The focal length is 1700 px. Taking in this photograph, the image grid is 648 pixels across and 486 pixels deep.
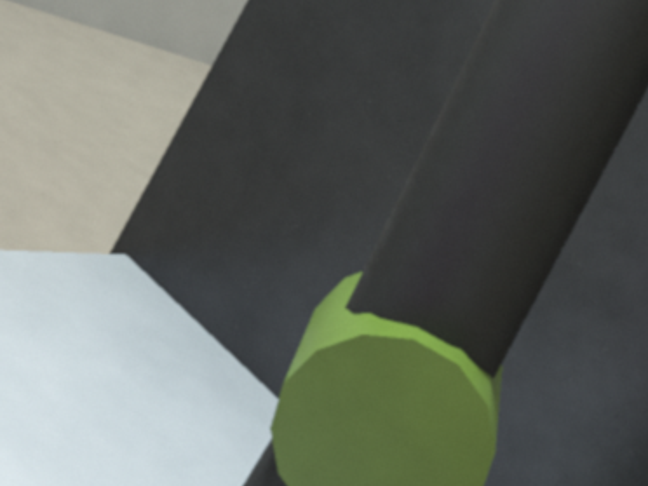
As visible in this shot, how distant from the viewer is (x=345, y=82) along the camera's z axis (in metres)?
0.995

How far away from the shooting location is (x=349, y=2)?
995 mm

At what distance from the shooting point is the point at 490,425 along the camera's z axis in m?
0.628

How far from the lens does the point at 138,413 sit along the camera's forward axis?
35.66 inches

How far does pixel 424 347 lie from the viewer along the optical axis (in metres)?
0.623
